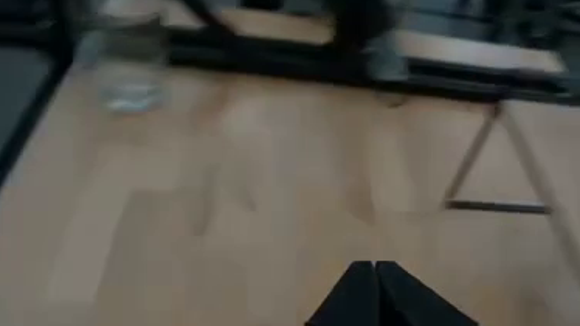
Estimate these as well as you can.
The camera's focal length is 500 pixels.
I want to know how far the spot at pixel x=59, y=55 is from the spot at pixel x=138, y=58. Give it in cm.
Around 15.3 cm.
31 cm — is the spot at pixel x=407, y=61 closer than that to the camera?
nope
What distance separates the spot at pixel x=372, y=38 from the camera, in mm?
686 mm, roughly.
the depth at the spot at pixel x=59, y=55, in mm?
I'd estimate 678 mm.
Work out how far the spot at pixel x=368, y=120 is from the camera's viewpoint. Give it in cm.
I'd estimate 66.7 cm.
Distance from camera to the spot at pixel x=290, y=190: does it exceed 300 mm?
yep
